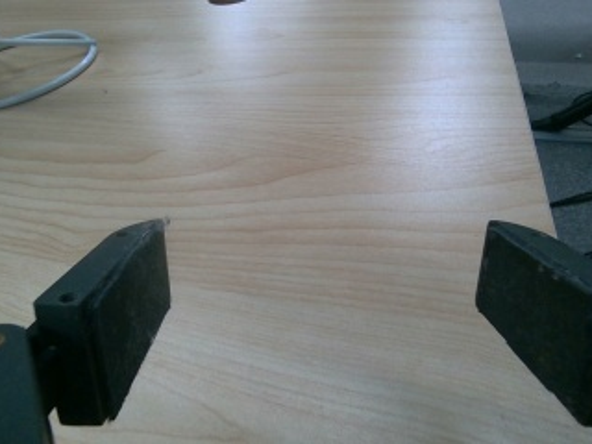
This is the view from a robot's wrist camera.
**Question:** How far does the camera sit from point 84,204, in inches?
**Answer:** 8.2 inches, roughly.

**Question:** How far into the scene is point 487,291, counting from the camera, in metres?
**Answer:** I'd say 0.093 metres.

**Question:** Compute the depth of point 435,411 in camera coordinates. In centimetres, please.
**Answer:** Looks like 12.5 centimetres.

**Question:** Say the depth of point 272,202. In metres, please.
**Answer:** 0.196 metres, roughly.

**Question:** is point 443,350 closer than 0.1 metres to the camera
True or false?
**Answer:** False

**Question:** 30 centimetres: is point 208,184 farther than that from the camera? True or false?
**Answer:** False

